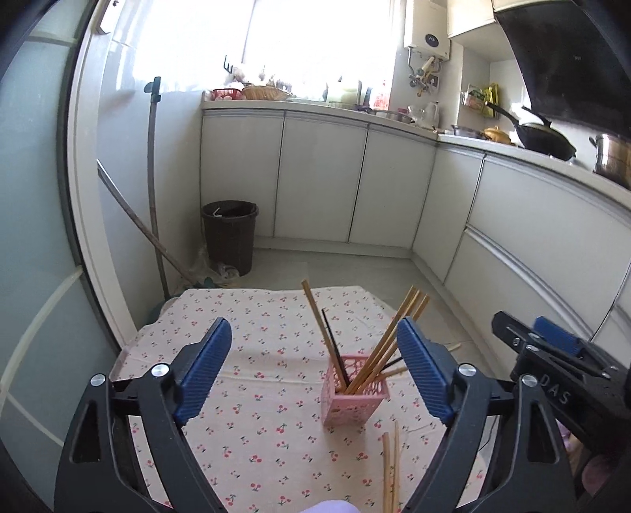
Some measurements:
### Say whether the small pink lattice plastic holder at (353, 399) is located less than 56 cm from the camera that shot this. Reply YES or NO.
YES

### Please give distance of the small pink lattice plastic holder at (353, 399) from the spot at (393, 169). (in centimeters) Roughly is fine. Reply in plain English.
It's about 115 cm.

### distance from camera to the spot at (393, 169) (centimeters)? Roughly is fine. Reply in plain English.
Around 115 cm.

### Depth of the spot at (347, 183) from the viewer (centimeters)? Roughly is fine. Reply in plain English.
About 117 cm from the camera.

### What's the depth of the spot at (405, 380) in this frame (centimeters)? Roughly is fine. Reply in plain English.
Close to 40 cm.

